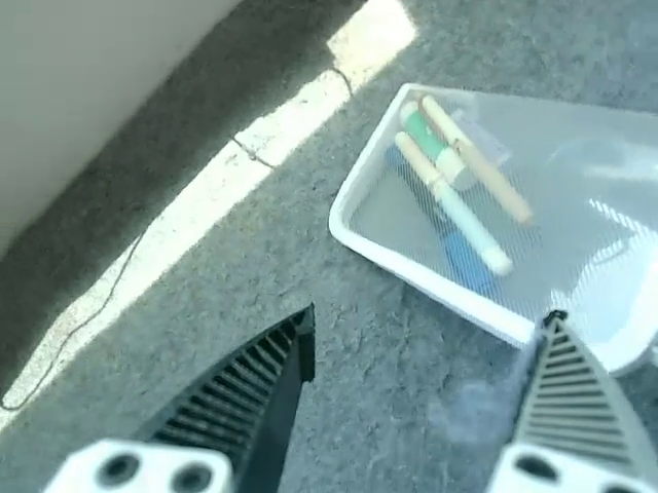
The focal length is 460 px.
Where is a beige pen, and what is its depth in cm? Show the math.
Position in the image: (487, 174)
Endpoints: (422, 99), (529, 221)
Apparent span = sqrt((529 - 422)**2 + (221 - 99)**2) = 162 px
Physical span ~ 11.3 cm
Distance = focal length * physical span / apparent span = 460 * 11.3 / 162 = 32.1 cm
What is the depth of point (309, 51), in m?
0.39
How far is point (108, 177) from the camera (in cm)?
43.1
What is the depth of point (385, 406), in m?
0.31
